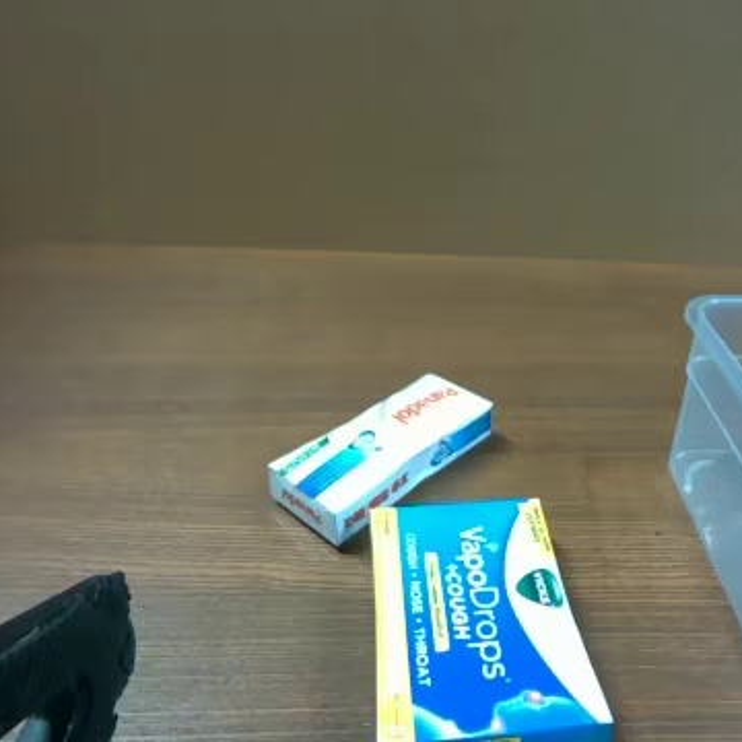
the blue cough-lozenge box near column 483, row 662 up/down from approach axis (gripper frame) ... 128 mm down.
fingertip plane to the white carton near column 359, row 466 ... 204 mm.
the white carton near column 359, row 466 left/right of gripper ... Left.
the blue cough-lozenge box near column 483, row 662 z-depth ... 241 mm.
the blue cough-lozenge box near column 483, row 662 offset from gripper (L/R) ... 10 mm to the right.
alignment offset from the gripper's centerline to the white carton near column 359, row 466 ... 48 mm to the left, 114 mm down.
